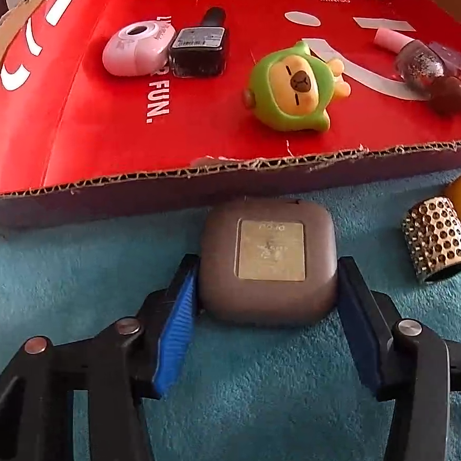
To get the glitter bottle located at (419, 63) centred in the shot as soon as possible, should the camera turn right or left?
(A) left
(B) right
B
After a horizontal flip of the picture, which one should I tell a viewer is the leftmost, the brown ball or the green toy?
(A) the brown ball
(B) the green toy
A
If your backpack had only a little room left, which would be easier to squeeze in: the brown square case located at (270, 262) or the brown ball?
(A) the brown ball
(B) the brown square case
A
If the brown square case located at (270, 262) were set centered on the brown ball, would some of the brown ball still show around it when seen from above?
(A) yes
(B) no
B
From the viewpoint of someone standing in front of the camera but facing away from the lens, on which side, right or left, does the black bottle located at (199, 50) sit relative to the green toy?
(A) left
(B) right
A
